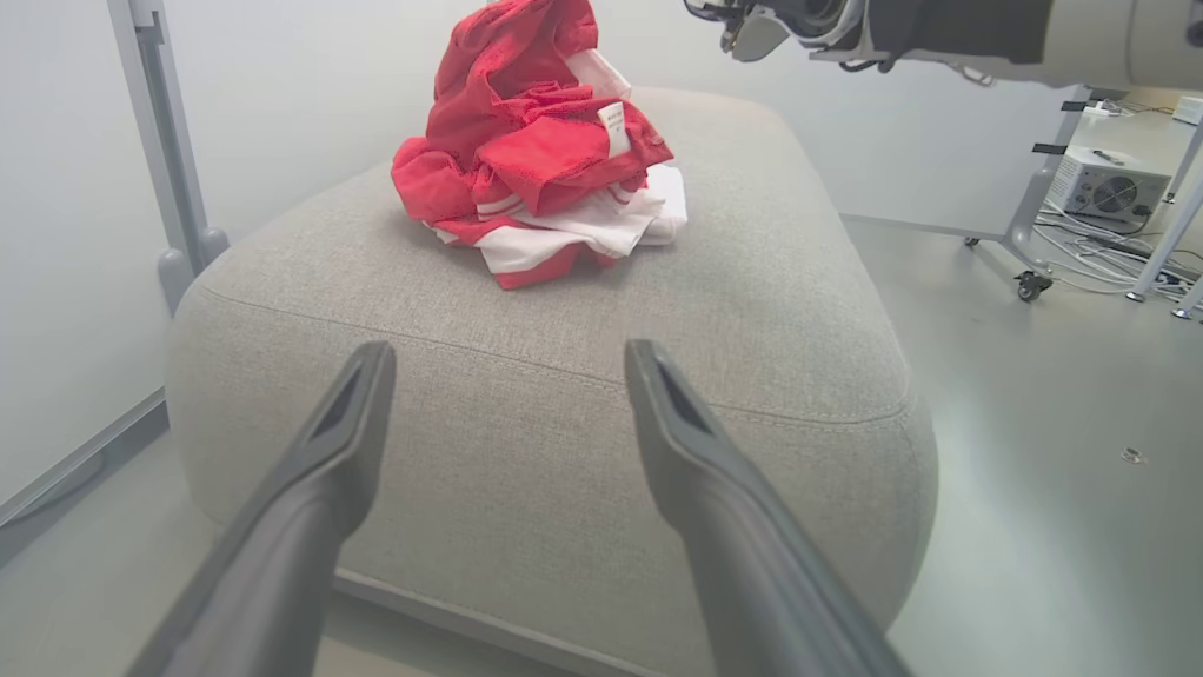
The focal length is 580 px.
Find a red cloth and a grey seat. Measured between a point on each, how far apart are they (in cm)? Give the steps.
Red cloth: at (514, 141), depth ≈ 38.5 cm
Grey seat: at (514, 545), depth ≈ 38.5 cm
Offset across the image ≈ 27.1 cm
Depth offset = 38.5 − 38.5 = 0.0 cm
Straight-line distance = √(offset across the image² + depth offset²) = √(27.1² + 0.0²) = 27.1 cm
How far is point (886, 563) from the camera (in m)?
0.332
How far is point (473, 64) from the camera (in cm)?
39.0
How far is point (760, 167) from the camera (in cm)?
64.6
